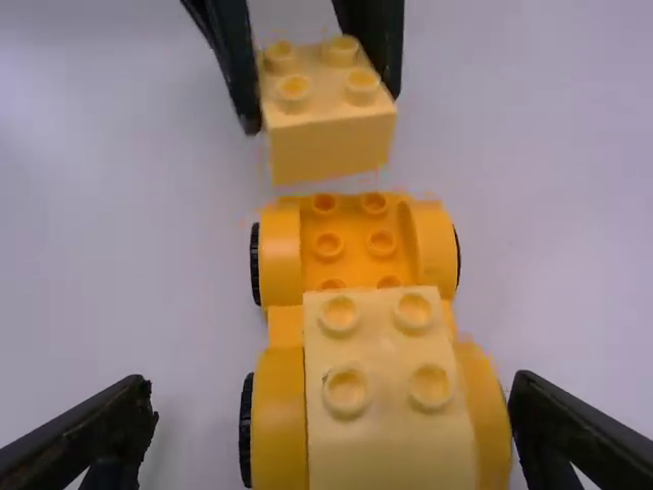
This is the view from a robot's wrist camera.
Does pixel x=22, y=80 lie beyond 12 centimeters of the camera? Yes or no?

Yes

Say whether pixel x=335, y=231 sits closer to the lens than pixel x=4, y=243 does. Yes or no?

Yes

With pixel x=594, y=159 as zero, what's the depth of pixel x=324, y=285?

-7 centimeters

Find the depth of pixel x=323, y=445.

7 centimeters

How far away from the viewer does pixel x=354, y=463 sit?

7 centimeters

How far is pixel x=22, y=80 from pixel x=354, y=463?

25 centimeters

